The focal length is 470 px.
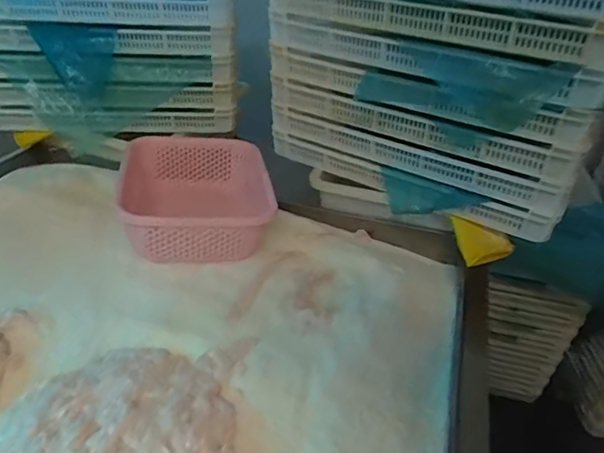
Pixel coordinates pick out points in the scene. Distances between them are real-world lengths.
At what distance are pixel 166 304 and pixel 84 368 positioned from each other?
14.1 cm

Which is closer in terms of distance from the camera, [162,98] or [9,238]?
[9,238]

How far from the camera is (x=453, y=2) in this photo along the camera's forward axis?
670 mm

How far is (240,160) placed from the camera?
0.974 meters

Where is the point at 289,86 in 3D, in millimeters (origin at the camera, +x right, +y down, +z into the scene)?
(-26, -275, 920)

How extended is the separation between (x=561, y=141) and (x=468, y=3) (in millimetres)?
242

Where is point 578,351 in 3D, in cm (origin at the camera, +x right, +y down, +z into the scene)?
(92.5, 41.7, 156.2)

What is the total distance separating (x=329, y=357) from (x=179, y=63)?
712 mm

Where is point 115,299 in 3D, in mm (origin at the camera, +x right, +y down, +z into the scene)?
(-285, 112, 715)

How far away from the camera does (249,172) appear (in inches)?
37.41

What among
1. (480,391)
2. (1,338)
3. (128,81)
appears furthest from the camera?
(128,81)

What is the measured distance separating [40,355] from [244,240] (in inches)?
12.74

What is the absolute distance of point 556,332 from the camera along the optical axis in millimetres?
1475

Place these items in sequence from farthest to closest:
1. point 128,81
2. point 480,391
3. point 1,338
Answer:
point 128,81
point 480,391
point 1,338

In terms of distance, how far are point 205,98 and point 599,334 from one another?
55.11 inches

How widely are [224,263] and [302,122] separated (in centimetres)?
35.3

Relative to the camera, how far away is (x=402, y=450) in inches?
22.74

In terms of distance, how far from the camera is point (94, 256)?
782mm

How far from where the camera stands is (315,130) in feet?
3.102

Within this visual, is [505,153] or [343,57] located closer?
[505,153]

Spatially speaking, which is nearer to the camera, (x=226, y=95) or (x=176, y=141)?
(x=176, y=141)

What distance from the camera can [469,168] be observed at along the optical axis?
0.793m

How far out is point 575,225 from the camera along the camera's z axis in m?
1.233
